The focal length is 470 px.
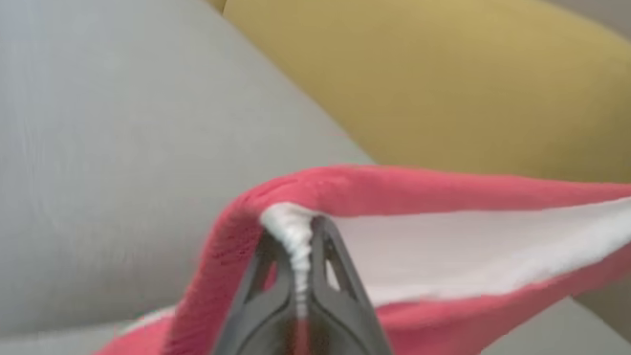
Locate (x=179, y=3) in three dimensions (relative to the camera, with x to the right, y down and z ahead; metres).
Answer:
(-0.330, -0.420, 1.127)

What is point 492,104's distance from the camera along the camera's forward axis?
707 mm

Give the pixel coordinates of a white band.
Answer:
(479, 256)

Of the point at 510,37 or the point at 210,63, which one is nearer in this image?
the point at 510,37

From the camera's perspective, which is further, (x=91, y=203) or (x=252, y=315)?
(x=91, y=203)

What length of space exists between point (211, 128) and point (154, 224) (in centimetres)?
19.7

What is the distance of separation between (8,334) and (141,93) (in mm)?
333

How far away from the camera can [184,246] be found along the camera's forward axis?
1.448 feet

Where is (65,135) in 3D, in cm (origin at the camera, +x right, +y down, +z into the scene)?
(-26.9, -4.6, 49.2)

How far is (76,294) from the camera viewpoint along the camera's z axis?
38.9cm

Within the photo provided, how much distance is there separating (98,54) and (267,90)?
0.28m

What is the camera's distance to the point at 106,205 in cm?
43.0

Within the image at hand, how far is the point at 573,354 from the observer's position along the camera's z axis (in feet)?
1.60

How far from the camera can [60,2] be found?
80.7cm

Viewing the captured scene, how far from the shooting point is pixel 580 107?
635 millimetres

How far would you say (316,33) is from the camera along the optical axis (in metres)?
1.06

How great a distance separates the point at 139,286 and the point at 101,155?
152 mm

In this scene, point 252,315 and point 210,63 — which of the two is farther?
point 210,63
